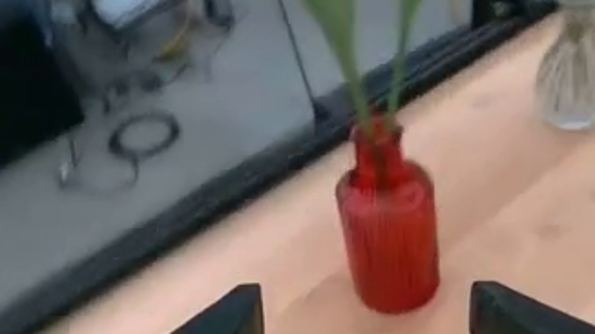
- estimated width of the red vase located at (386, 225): 5.7 centimetres
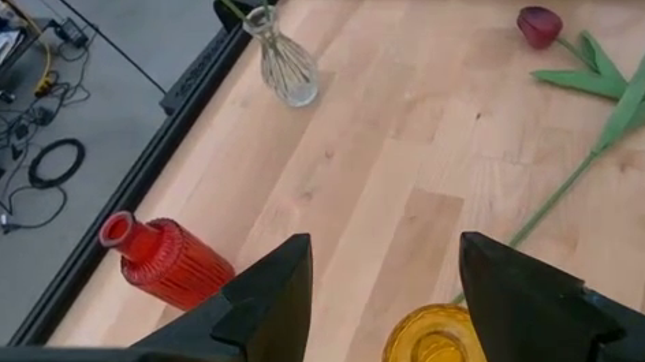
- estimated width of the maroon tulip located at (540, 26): 4.5 centimetres
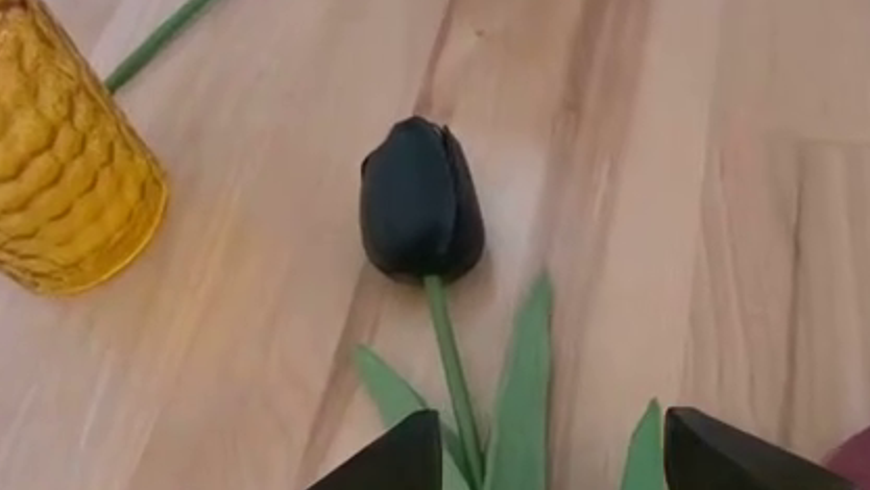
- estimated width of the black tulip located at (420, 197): 3.1 centimetres
